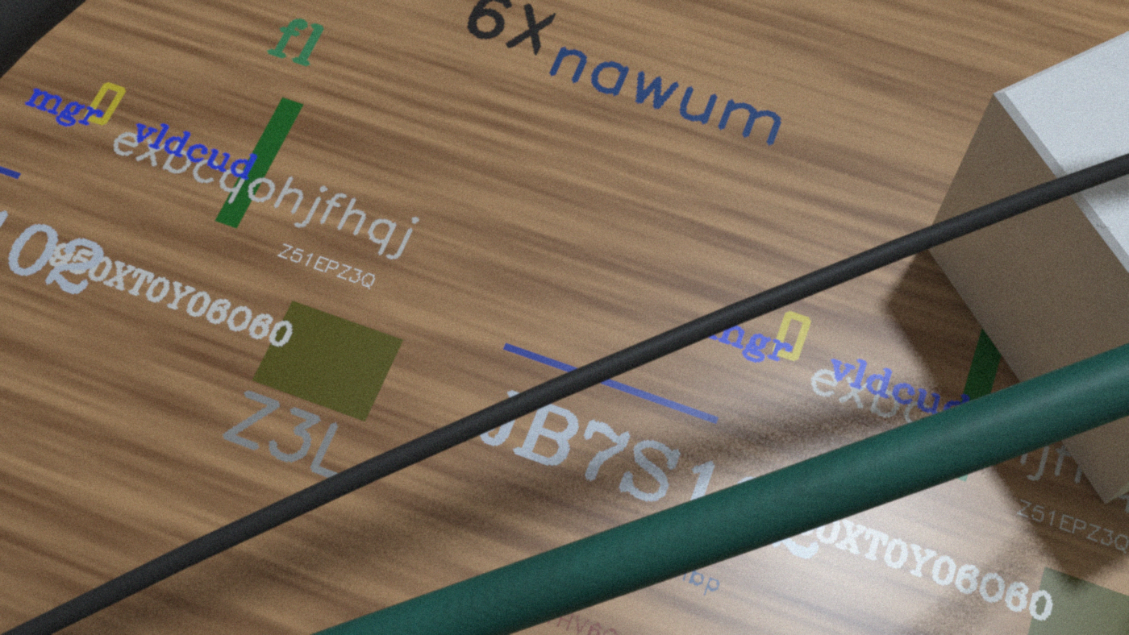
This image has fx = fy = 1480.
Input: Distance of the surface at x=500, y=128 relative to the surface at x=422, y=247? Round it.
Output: Roughly 6 centimetres.
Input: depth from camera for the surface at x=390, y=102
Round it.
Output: Roughly 55 centimetres.
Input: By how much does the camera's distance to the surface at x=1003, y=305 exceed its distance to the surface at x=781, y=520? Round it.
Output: Roughly 26 centimetres.
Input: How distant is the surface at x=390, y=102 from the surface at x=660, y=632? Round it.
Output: Roughly 22 centimetres.
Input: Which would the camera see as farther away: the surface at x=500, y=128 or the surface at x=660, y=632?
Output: The surface at x=500, y=128.
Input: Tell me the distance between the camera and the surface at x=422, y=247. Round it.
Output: Roughly 53 centimetres.
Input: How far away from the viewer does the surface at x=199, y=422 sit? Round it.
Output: Roughly 50 centimetres.
